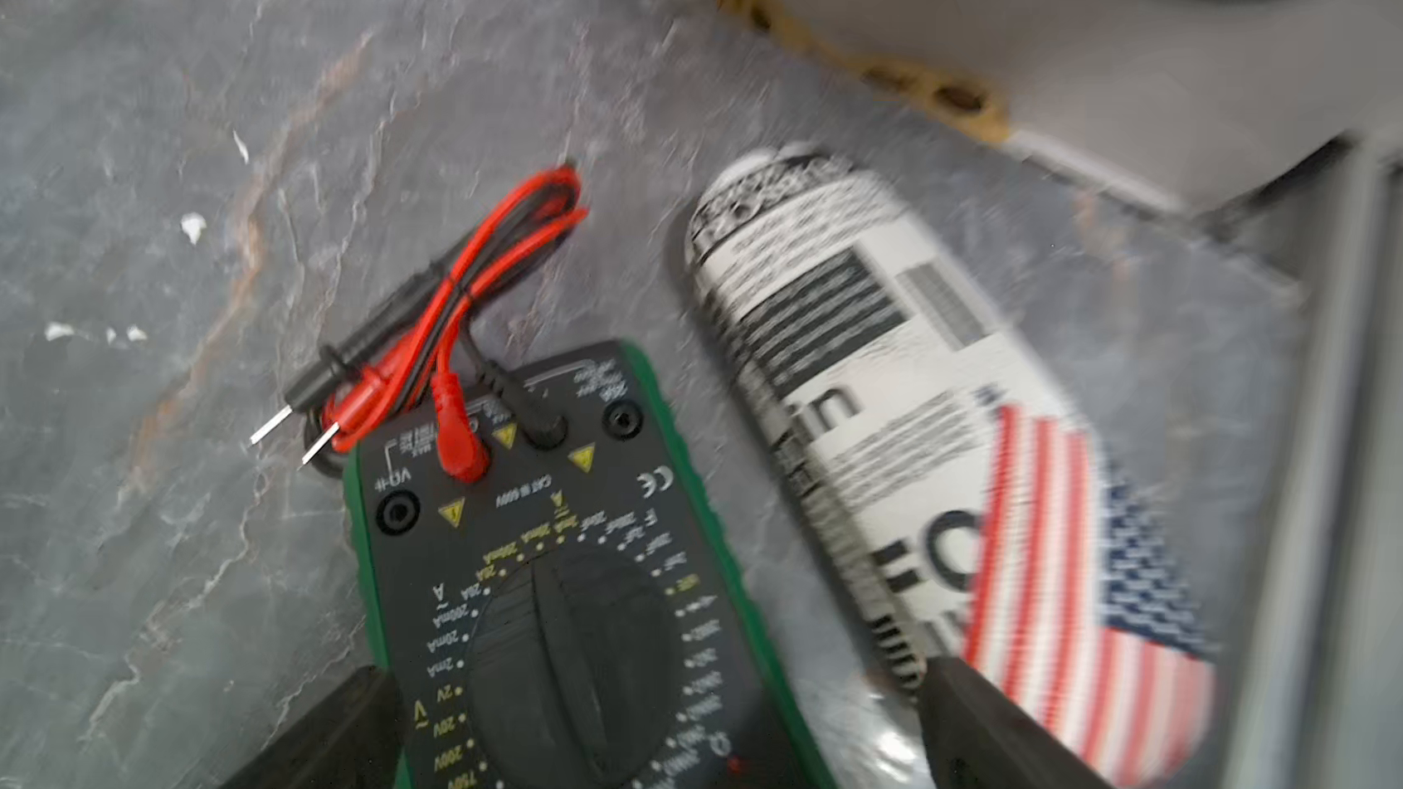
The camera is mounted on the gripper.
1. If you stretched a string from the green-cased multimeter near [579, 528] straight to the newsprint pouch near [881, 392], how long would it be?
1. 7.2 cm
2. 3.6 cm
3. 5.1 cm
1
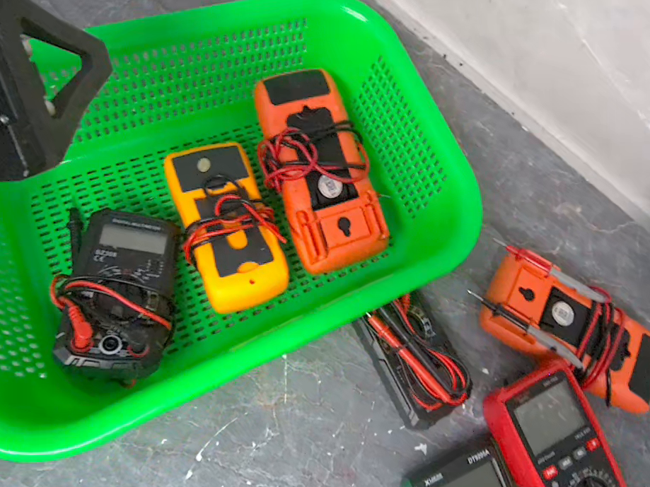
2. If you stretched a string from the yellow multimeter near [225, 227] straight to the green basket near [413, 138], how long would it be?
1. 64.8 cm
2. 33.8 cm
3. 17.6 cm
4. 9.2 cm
3
